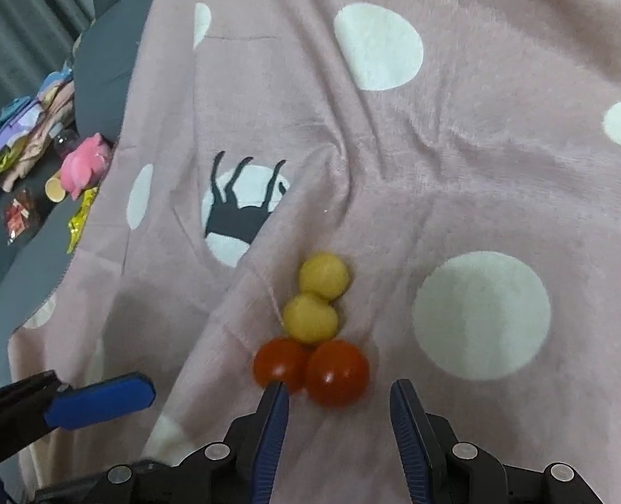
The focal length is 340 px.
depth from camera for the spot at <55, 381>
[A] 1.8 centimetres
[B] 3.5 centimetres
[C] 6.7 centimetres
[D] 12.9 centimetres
D

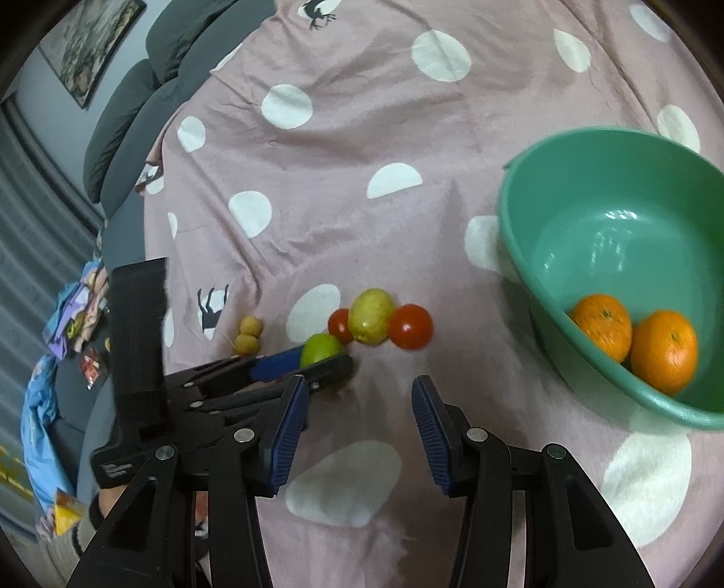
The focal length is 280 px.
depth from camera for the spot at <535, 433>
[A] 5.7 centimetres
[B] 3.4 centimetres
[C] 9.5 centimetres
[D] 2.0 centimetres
C

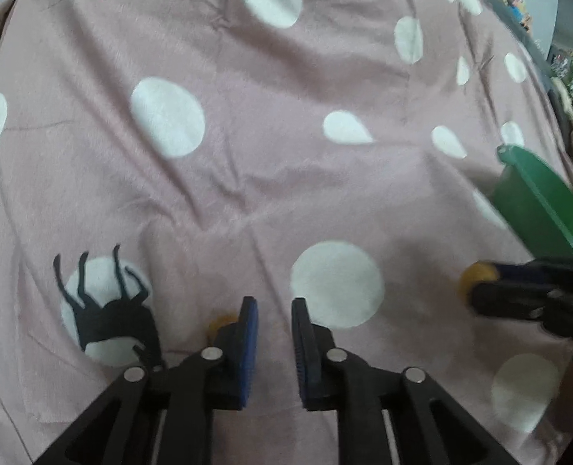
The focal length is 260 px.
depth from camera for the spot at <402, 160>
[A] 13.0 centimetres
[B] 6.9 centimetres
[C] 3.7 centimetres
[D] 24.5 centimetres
D

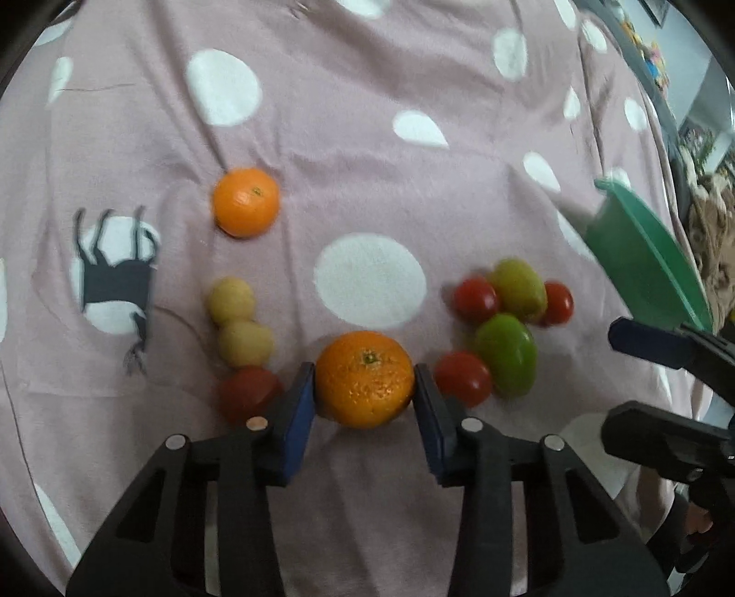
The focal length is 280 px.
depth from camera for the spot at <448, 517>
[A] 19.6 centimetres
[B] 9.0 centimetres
B

